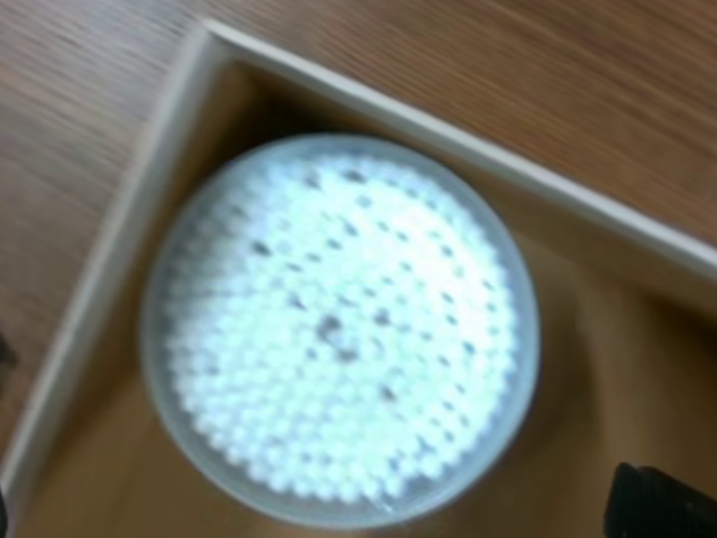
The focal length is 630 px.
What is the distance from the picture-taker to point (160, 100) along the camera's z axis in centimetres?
20.8

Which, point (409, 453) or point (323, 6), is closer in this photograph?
point (409, 453)

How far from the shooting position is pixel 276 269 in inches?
5.07

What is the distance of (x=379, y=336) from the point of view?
13.2 cm

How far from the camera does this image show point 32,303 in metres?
0.22

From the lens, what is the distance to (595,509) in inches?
8.43

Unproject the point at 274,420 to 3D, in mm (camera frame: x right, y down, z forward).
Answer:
(-18, 32, 132)

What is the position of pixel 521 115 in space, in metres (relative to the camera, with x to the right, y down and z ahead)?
(0.052, -0.049, 0.205)

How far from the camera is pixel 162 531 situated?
221 mm

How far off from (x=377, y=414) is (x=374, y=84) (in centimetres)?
11.6

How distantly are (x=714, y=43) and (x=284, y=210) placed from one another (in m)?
0.16

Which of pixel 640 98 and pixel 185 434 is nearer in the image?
pixel 185 434

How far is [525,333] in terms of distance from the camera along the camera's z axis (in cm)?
13.2

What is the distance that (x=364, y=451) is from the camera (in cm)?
13.3

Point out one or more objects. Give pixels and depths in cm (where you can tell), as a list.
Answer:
- container (541, 195)
- round jar (337, 333): 13.1 cm

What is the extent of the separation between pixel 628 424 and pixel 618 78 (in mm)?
111
